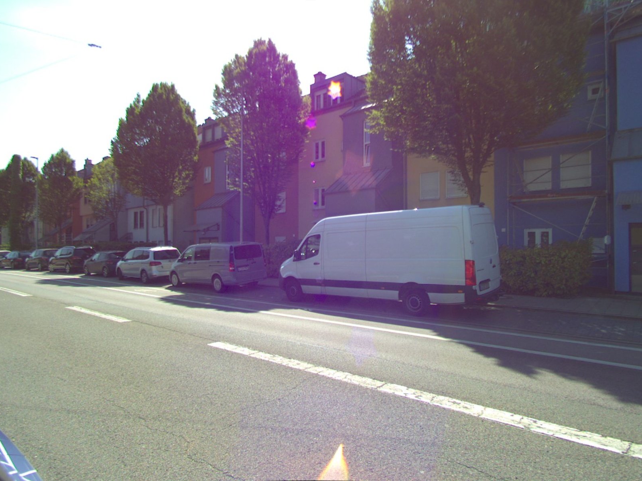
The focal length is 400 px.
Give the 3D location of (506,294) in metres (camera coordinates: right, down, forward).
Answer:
(4.50, 1.26, 9.85)

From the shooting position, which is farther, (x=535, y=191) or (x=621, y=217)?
(x=535, y=191)

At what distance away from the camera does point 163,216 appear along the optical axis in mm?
32966

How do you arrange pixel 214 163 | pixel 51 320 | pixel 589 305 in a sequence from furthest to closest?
pixel 214 163, pixel 589 305, pixel 51 320

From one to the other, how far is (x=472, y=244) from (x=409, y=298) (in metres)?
2.10

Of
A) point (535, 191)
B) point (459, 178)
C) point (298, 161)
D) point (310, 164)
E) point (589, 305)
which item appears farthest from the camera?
point (310, 164)

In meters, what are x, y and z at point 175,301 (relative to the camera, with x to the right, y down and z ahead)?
(-4.52, 1.83, 12.32)

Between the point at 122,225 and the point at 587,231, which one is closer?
the point at 587,231

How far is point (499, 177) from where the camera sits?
16.6 meters

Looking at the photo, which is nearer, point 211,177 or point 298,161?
point 298,161

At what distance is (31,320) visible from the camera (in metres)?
8.14

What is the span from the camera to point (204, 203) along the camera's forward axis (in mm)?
30390

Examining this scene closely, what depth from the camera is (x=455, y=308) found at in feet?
35.2

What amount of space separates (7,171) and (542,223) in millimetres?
53702

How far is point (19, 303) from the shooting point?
1063 cm

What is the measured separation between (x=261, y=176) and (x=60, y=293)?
37.1 ft

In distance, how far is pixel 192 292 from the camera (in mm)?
16385

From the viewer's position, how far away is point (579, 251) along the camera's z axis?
37.3ft

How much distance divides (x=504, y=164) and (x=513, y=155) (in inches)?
17.8

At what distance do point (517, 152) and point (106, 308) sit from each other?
1547 cm

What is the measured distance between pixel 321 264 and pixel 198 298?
4.95m

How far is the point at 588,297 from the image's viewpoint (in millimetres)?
11577

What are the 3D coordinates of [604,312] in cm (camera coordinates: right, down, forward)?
(648, 161, 931)
